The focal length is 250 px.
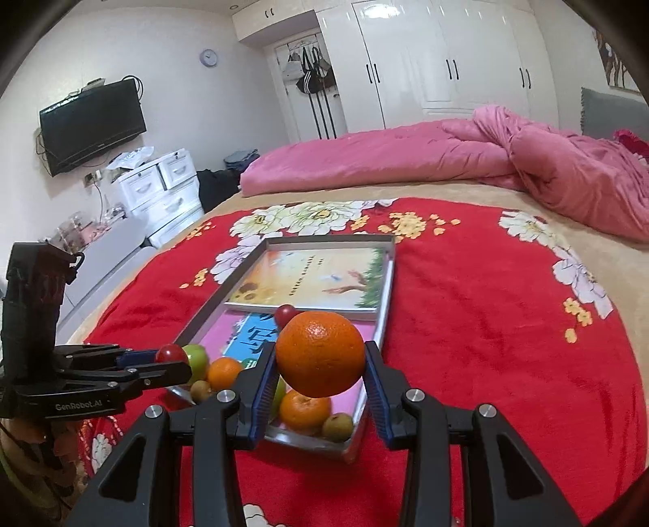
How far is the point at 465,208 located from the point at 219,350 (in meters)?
0.471

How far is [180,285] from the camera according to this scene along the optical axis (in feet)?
1.322

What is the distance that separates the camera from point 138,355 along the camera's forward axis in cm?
16.3

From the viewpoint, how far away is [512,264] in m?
0.258

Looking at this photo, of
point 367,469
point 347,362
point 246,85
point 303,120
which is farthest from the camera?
point 303,120

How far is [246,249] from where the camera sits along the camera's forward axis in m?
0.461

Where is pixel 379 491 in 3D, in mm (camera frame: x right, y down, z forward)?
(40, 146, 127)

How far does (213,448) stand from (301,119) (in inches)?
144.60

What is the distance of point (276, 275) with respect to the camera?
363mm

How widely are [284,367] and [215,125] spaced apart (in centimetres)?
258.6

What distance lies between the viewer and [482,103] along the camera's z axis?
156.5 cm

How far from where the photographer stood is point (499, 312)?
0.709 ft

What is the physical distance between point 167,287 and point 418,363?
0.435 meters

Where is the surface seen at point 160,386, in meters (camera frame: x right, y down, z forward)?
(-0.114, 0.073, 0.139)

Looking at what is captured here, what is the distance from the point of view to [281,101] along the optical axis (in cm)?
275.6

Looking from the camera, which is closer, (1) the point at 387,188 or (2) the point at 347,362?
(2) the point at 347,362

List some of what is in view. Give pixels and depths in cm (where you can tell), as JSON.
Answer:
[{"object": "pink quilt", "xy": [446, 158], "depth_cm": 55.9}, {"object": "wall TV", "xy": [91, 122]}]
